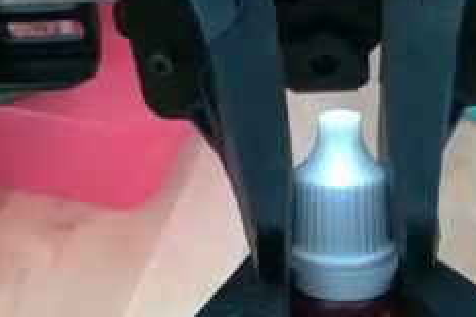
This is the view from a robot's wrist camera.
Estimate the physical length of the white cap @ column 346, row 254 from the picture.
3cm
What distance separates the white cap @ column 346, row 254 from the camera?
9cm
